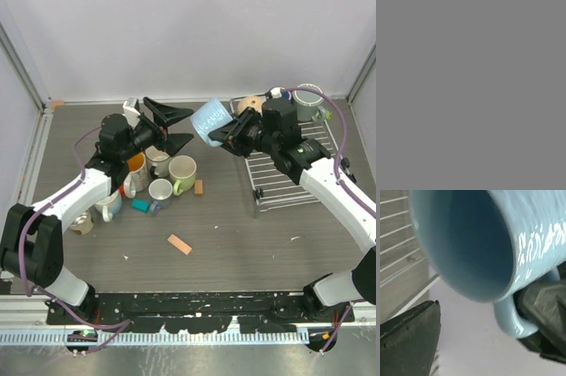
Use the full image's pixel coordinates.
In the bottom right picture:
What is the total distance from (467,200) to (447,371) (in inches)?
28.44

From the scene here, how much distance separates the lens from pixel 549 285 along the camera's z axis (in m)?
0.219

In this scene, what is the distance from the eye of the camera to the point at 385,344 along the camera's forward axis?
0.103 meters

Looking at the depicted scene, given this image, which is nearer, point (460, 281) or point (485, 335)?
point (460, 281)

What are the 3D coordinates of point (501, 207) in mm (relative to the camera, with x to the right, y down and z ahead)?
(15, -37, 159)

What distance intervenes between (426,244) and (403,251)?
1.487 ft

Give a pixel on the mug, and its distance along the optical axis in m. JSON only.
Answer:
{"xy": [505, 214], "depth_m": 0.159}

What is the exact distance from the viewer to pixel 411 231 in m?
0.684

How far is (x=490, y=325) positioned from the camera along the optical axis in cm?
82.0

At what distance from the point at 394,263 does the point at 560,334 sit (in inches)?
18.02

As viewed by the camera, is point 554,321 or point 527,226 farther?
point 554,321

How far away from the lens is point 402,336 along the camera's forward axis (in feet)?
0.375

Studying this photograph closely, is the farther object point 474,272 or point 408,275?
point 408,275

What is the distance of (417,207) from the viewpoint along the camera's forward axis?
0.696ft

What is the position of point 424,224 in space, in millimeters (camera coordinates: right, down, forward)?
(-30, -38, 218)

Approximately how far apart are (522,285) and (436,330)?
62 mm

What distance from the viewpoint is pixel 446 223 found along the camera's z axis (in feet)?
0.752

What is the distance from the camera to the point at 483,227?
24.3 cm
